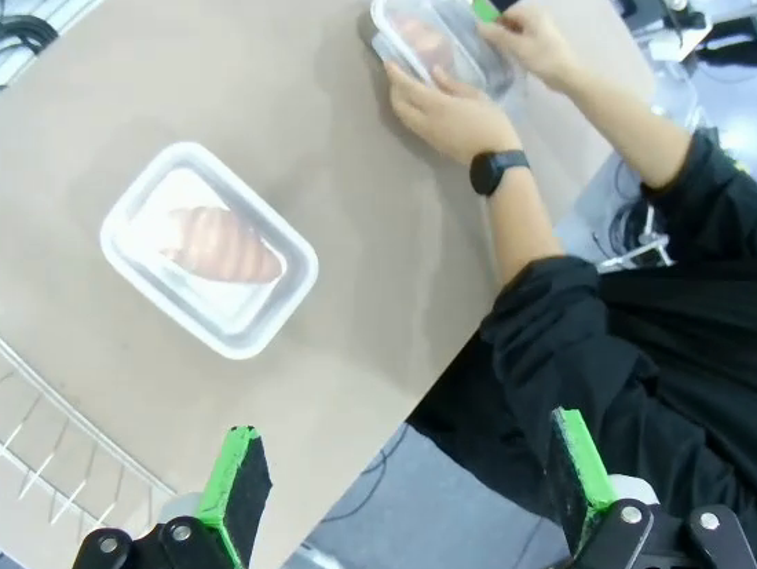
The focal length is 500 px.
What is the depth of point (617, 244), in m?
1.960
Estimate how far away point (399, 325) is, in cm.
59.0
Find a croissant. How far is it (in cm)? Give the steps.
Pixel: (212, 247)
Edge pixels: (215, 280), (233, 213)
Span in pixels = √((233 − 215)² + (280 − 213)²) = 69 px
Physical span ≈ 6.6 cm
Distance = focal length × physical span / span in pixels = 500 × 6.6 / 69 = 47.8 cm
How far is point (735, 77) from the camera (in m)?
2.207
